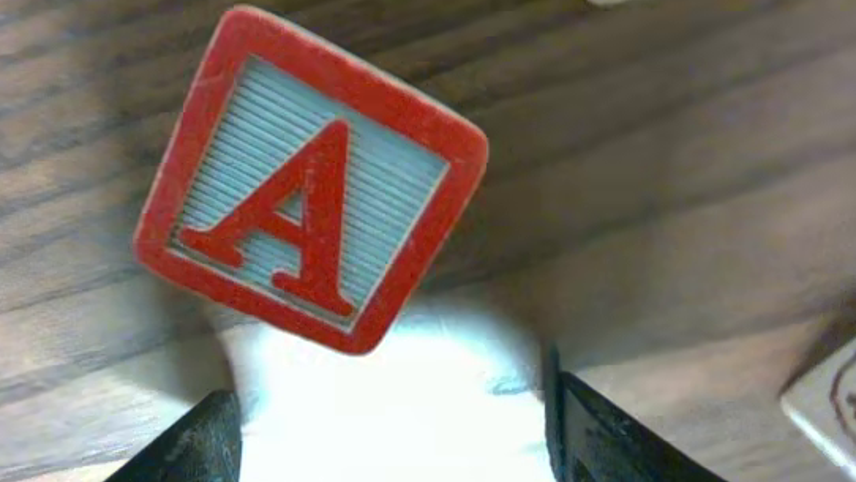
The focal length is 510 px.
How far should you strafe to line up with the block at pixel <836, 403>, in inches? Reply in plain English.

To be in line with the block at pixel <836, 403>, the fingertips should slide 3.3 inches to the right.

